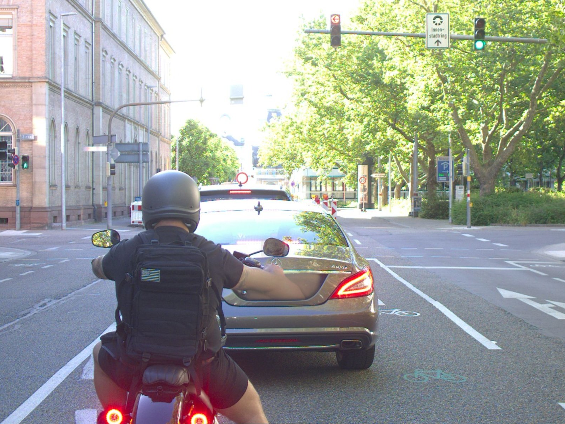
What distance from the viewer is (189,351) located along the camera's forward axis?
492cm

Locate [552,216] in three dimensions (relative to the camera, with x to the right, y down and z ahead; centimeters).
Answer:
(1177, 21, 5272)

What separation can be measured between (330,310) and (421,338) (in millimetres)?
3645

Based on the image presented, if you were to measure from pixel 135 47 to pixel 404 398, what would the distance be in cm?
6334

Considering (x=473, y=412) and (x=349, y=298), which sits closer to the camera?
(x=473, y=412)

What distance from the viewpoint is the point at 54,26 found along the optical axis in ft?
158

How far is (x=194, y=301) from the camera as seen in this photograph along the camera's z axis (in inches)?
190

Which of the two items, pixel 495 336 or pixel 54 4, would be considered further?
pixel 54 4

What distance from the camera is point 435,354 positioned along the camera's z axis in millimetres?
11435

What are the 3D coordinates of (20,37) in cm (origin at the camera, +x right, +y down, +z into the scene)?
(-1054, -696, 4871)

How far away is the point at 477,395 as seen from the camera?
362 inches

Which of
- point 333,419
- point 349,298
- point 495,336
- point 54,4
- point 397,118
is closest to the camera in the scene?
point 333,419

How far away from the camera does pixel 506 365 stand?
35.4 feet

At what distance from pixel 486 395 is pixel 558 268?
1643 cm

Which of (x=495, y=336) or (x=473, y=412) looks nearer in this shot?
(x=473, y=412)

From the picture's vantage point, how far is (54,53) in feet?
158

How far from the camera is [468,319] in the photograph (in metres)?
14.6

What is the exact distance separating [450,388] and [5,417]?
3.39 meters

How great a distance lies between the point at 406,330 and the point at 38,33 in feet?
124

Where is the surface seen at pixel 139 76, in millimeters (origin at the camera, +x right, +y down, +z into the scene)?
(-8628, -8105, 73087)

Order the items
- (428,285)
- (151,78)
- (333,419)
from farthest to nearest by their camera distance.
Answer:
1. (151,78)
2. (428,285)
3. (333,419)

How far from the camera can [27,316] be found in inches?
606

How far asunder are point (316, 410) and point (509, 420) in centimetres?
133
